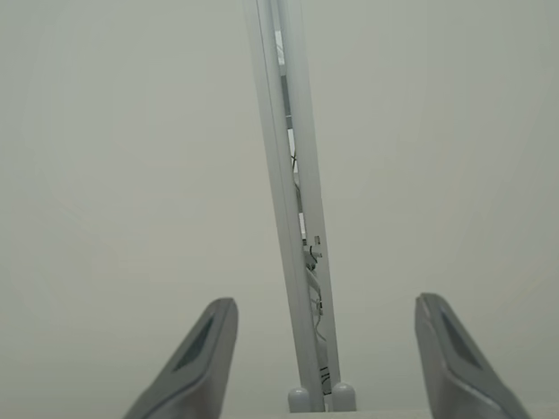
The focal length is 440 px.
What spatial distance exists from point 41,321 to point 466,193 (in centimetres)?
74.8

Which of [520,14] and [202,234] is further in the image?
[202,234]

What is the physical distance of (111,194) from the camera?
740mm

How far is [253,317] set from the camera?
0.725 meters

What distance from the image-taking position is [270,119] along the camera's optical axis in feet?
2.214

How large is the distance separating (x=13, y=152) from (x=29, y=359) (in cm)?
37.2

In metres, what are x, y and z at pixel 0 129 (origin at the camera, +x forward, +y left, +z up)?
(0.760, 0.442, 0.123)

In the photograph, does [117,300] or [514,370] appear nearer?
[514,370]

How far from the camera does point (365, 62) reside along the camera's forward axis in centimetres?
63.5

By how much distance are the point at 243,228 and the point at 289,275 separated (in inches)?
4.11

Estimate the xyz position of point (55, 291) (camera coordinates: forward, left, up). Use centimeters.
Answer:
(78.7, 38.8, -14.3)

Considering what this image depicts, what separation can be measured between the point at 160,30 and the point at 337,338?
21.15 inches

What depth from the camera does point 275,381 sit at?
737mm

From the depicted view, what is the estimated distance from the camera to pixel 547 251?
2.014 ft

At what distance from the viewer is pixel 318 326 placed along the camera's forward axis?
71.7cm

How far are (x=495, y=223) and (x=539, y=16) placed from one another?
275 millimetres

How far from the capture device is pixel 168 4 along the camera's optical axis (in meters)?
0.679

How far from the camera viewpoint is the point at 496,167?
614 mm

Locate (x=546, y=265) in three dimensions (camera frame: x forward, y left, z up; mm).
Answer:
(617, -394, -80)

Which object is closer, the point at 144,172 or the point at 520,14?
the point at 520,14

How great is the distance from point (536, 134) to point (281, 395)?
572 millimetres
